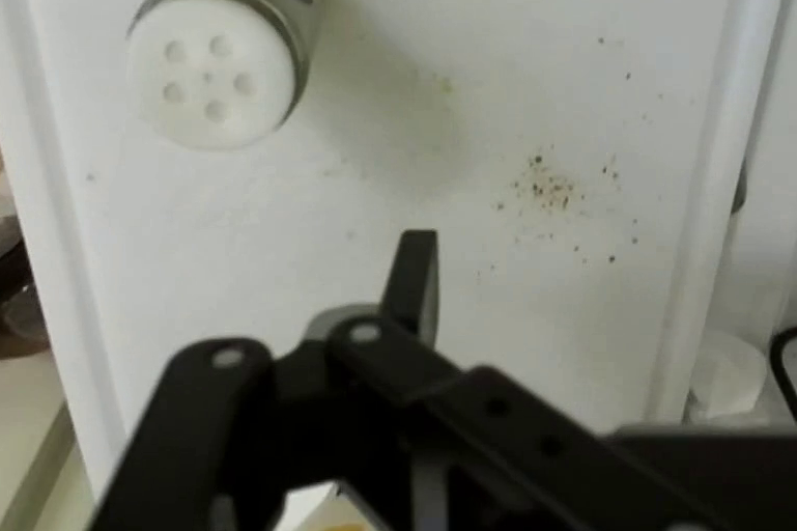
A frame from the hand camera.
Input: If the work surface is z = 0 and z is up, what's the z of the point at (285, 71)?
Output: 0.090 m
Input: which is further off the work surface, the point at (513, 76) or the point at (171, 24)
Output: The point at (171, 24)
